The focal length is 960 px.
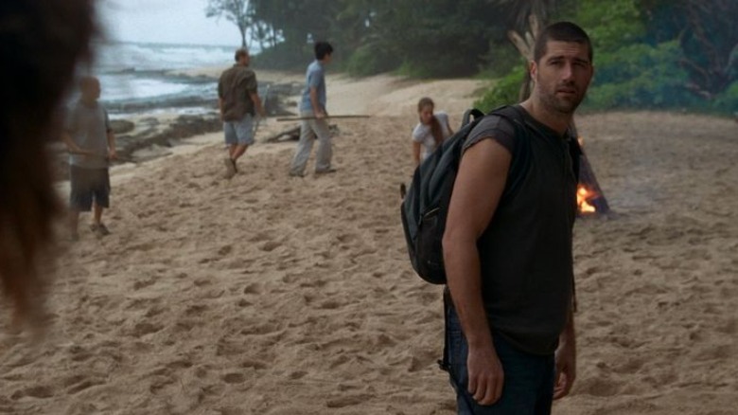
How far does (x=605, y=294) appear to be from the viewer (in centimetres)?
674

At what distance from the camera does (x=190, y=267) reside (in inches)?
322

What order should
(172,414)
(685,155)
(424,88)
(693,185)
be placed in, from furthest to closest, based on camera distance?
(424,88)
(685,155)
(693,185)
(172,414)

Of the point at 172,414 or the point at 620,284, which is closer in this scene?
the point at 172,414

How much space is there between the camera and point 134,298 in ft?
23.5

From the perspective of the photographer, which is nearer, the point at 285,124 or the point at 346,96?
the point at 285,124

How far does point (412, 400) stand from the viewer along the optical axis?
4.97 meters

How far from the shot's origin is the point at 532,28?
11.1 m

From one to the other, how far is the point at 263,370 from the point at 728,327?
282 cm

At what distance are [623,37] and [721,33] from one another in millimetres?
2254

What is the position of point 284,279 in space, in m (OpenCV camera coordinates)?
(-0.67, 0.56, 7.58)

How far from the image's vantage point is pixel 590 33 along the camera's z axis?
78.4 feet

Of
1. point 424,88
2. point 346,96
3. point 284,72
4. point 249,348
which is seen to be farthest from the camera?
point 284,72

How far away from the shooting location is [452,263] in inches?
106

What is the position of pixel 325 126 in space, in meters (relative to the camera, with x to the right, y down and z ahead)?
(-0.58, -1.07, 12.70)

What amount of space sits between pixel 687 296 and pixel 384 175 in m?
6.67

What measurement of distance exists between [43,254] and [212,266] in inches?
289

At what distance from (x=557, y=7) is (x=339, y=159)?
1790 cm

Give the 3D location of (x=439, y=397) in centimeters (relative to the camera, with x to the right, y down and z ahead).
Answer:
(37, 99, 498)

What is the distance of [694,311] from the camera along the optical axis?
6.19 meters

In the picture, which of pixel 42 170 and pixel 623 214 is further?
pixel 623 214

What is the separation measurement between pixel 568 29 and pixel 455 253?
901 millimetres

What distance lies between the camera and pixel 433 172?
9.44 feet
